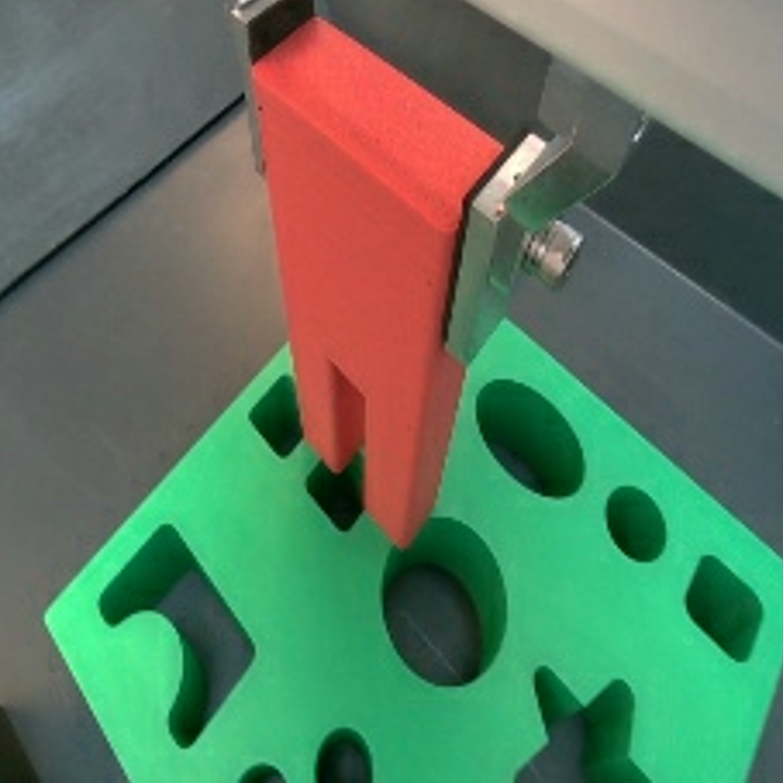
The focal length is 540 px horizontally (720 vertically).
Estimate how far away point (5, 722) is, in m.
0.240
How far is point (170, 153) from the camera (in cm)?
40.3
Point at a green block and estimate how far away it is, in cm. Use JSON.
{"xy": [598, 577], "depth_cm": 22.5}
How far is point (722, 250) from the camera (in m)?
0.335
